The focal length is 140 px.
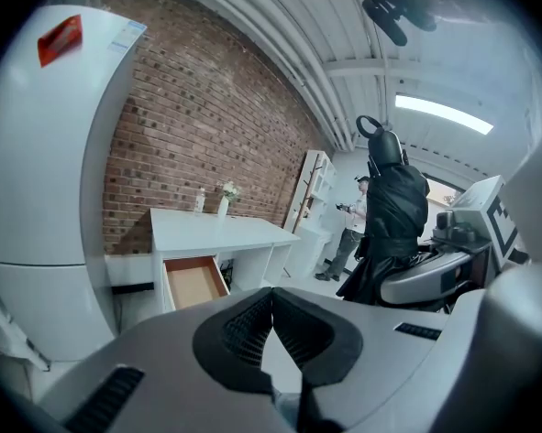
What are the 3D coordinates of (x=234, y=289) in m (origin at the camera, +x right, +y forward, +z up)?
(-0.393, 1.345, -0.787)

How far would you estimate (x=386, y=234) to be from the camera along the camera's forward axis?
0.371 feet

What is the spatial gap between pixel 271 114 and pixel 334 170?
1.65 meters

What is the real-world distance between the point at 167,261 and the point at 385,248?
31.55 inches

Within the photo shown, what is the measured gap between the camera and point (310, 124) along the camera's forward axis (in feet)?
6.36

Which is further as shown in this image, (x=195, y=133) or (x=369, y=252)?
(x=195, y=133)

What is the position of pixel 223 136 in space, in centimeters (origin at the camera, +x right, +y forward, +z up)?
(-40.9, 107.2, 69.4)

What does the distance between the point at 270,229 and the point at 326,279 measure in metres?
1.52

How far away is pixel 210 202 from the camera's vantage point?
1196 mm

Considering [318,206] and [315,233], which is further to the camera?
[318,206]

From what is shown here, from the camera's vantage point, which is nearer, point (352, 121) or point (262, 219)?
point (262, 219)

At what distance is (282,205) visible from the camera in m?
2.06

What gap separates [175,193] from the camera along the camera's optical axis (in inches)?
36.94

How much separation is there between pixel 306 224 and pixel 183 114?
79.48 inches

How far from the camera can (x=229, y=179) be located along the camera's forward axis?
127.5cm

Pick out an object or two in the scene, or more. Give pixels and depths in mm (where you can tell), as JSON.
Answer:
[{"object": "person", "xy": [352, 227]}, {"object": "drawer", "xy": [193, 282], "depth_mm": 662}]

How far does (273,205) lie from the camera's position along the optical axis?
75.45 inches

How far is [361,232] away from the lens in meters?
1.88
